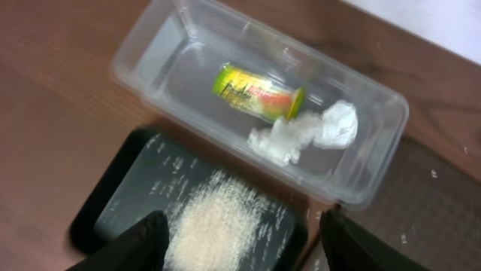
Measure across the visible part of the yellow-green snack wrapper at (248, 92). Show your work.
Physical span ≈ 13.0 cm
Endpoints: (216, 82), (298, 109)
Span in pixels = sqrt((298 - 216)^2 + (109 - 82)^2) = 86 px
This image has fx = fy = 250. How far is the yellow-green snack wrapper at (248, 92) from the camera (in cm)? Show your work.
Distance from the camera = focal length * physical span / span in pixels = 250 * 13.0 / 86 = 37.8 cm
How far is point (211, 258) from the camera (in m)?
0.339
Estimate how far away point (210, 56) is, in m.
0.389
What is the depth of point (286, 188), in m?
0.356
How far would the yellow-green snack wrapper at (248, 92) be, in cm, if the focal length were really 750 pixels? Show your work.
Distance from the camera = focal length * physical span / span in pixels = 750 * 13.0 / 86 = 113.4 cm
